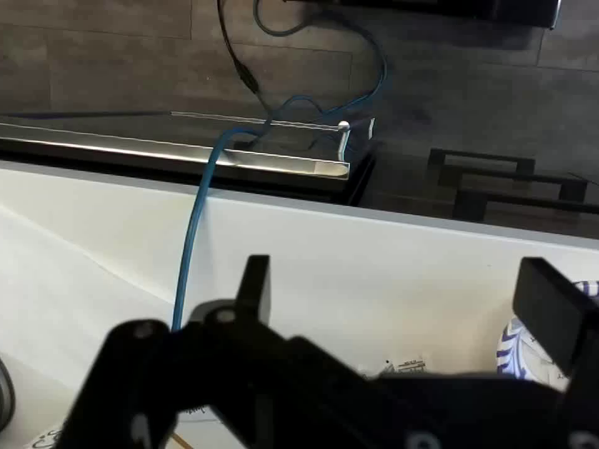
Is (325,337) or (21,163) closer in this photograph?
(325,337)

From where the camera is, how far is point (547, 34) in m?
1.079

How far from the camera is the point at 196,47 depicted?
1.300 metres

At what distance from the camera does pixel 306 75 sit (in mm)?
1239

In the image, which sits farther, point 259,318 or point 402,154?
point 402,154

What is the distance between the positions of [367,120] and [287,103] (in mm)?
222

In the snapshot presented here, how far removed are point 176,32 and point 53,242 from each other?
3.181ft

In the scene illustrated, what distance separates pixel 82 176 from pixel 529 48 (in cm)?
105.6

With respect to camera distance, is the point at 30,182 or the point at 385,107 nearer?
the point at 30,182

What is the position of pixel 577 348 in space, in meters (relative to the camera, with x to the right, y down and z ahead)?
(0.076, 0.034, 0.124)

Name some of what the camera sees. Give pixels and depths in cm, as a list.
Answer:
- plate (510,349): 39.7 cm

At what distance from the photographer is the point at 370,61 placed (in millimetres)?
1192

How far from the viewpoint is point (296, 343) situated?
0.097 metres

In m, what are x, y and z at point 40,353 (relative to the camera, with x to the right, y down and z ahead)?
(-0.315, 0.157, 0.563)

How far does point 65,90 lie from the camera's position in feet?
4.665

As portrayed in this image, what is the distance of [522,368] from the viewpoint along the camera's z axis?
0.425 m

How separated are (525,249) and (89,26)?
1391mm

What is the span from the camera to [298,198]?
502 mm
